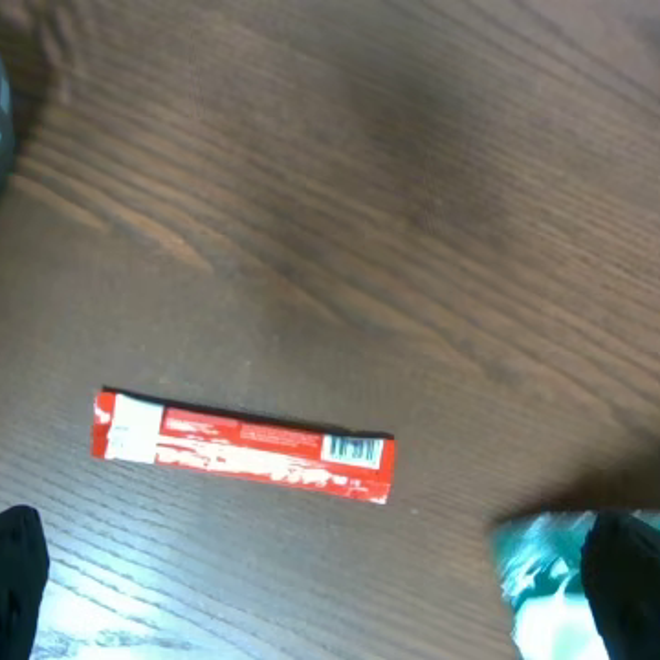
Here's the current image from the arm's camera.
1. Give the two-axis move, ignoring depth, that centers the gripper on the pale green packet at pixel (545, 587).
You'd go 0.124 metres to the right and 0.185 metres down.
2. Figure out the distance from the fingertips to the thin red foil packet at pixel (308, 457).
Around 0.225 metres, I'd say.
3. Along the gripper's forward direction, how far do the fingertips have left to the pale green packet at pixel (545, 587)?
Looks like 0.149 metres.
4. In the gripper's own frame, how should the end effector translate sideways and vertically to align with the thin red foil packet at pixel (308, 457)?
The in-plane displacement from the gripper axis to the thin red foil packet at pixel (308, 457) amounts to 0.001 metres to the left and 0.128 metres down.
